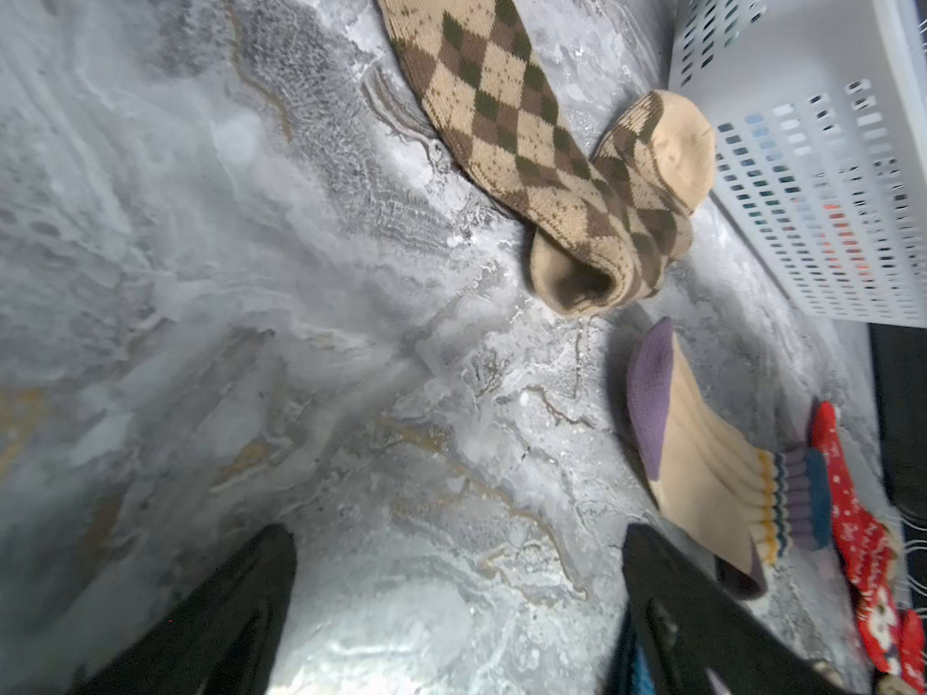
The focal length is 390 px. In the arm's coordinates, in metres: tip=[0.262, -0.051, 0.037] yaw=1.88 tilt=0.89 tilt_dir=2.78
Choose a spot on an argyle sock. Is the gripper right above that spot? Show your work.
Argyle sock: at (514, 120)
Spot straight below the gripper: (404, 524)
Gap right in the image ≈ 0.044 m
Gap up in the image ≈ 0.143 m
Image right, in the arm's axes = (cos(yaw), sin(yaw)) = (cos(1.88), sin(1.88)) = (-0.304, 0.953)
Image up, in the arm's axes = (-sin(yaw), cos(yaw)) = (-0.953, -0.304)
Move = gap right · image right + gap up · image up = 0.044 · (-0.304, 0.953) + 0.143 · (-0.953, -0.304) = (-0.150, -0.002) m
Goal = tip + move = (0.262, -0.051) + (-0.150, -0.002) = (0.112, -0.053) m
Distance to move = √((-0.150)² + (-0.002)²) = 0.150 m
Lined up (within 0.02 m)? 0.150 ≥ 0.02, so no
